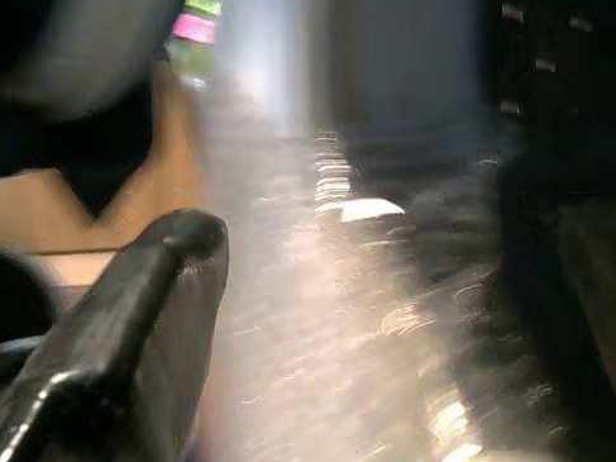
[request] Give me the range from the camera to the point at (178, 448). Measure in inches.
[reply] 2.9 inches
[request] The point at (464, 14): less than 20 inches from camera?
[reply] yep
[request] Please estimate how far the point at (85, 15) lies from the point at (211, 43). Measure in inches.
[reply] 2.4 inches
[request] Depth estimate for the point at (173, 436), please. Measure in inches.
[reply] 2.8 inches
[request] Can you tell how far the point at (211, 43) is from the camera in inches?
[reply] 10.2 inches
[request] In this picture, how far from the camera is the point at (220, 236) in inches?
[reply] 3.6 inches
[request] Tell me if the point at (178, 422) is nearer to the camera than 1 inch.
[reply] nope
[request] In this image, is the point at (85, 15) over 4 inches away from the camera?
[reply] yep
